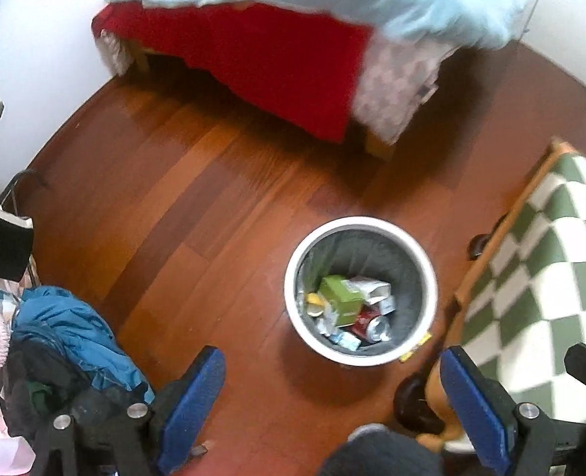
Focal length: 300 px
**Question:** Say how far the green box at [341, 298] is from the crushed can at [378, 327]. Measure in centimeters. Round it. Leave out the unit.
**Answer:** 10

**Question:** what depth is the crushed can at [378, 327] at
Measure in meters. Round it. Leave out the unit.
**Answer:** 0.56

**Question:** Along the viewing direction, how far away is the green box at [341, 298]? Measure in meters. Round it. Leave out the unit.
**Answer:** 0.55

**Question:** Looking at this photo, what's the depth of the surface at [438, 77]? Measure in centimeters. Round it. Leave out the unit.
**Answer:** 109

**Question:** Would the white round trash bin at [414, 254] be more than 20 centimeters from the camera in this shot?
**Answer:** yes

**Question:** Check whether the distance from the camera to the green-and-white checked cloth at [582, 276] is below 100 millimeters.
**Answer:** no

